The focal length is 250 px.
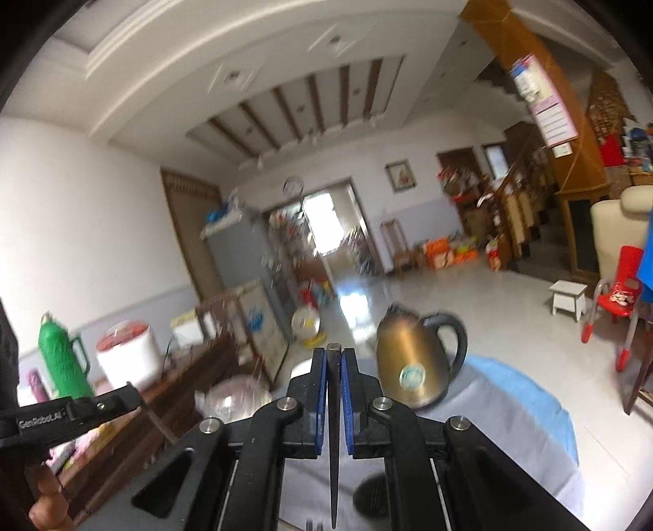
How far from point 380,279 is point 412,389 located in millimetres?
4384

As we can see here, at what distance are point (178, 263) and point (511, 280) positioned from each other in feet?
11.887

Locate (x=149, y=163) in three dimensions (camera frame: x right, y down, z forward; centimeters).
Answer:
(-201.1, -139.3, 199.7)

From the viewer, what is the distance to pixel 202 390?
730 mm

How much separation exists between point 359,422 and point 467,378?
0.556 meters

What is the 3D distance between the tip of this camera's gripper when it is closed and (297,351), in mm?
2693

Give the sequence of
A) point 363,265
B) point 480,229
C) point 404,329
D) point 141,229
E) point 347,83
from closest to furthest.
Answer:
point 404,329, point 141,229, point 347,83, point 480,229, point 363,265

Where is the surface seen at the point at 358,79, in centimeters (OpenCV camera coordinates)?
(35.2, -256.0, 227.5)

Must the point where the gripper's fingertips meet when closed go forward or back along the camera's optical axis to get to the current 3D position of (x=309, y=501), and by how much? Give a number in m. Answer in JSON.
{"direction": "forward", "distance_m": 0.196}

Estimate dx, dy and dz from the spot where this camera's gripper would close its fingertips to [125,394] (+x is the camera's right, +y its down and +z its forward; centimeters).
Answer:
(-15.8, 4.5, 0.3)

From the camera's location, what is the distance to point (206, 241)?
2905 mm

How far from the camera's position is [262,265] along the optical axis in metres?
2.913

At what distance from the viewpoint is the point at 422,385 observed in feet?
1.493

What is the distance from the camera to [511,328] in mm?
1511

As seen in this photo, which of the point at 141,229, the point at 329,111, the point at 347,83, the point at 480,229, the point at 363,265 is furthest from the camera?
the point at 363,265

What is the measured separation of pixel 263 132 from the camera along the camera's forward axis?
2.851 m

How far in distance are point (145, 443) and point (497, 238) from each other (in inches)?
141.00

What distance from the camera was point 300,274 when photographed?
184.44 inches

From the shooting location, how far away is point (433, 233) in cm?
447.7

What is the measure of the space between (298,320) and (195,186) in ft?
7.896

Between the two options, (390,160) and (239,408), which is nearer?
(239,408)

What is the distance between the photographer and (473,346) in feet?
5.146

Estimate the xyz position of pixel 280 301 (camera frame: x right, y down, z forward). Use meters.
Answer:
(-0.608, 0.164, 3.064)

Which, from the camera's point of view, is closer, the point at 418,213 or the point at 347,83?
the point at 347,83

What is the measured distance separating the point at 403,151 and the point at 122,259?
187.65 inches

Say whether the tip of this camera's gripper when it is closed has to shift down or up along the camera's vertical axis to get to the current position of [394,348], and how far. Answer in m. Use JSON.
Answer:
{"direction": "down", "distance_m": 0.082}

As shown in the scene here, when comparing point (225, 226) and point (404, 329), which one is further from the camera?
point (225, 226)
